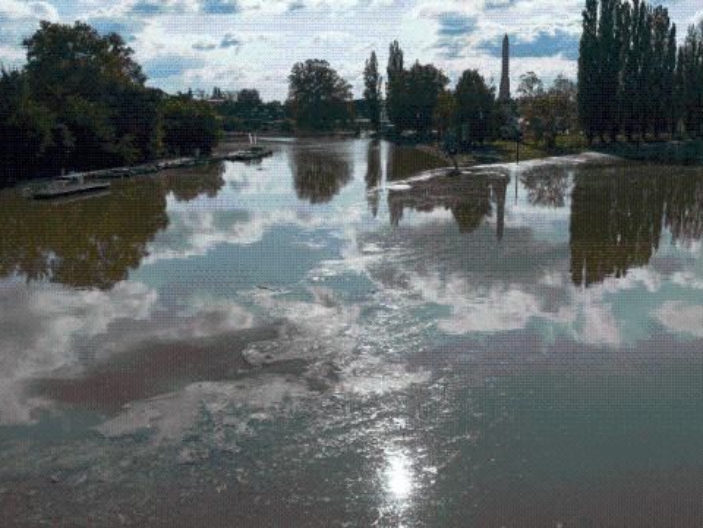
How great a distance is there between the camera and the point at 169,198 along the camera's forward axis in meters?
37.6

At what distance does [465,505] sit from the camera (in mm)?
8947

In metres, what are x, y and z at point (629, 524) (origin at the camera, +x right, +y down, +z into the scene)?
(3.22, 3.02, 8.58)

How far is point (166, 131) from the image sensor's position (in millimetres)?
64590

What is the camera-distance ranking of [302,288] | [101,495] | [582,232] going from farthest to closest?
[582,232], [302,288], [101,495]

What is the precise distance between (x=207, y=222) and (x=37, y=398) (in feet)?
59.5

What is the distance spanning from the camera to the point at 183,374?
12.9 metres

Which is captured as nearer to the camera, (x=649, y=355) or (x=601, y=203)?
(x=649, y=355)

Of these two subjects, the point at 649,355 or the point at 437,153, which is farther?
the point at 437,153

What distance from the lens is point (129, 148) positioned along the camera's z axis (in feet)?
177

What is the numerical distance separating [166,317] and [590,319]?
9.24m

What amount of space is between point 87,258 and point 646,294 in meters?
16.2

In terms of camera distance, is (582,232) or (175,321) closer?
(175,321)

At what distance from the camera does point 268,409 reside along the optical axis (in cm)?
1141

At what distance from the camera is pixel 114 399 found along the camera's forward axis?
1190 centimetres

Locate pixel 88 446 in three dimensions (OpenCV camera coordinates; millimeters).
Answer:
(-3759, 2607, 10396)

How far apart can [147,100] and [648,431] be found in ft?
174

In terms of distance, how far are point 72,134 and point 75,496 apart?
41824 millimetres

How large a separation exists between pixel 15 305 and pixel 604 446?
13.9 m

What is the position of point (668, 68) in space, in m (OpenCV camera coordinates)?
(29.13, -17.97, 68.04)

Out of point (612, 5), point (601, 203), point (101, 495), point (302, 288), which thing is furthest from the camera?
point (612, 5)

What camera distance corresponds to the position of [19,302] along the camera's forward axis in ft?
58.6

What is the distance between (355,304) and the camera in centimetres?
1688
